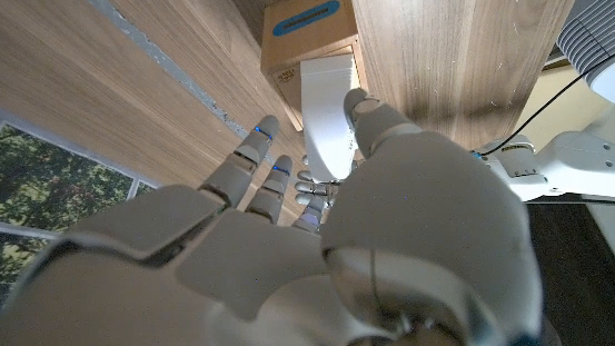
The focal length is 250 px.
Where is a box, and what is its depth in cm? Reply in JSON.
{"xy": [309, 20], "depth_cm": 22.6}
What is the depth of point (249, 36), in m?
0.290
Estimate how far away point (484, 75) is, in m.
0.361
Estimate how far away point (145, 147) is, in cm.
45.5
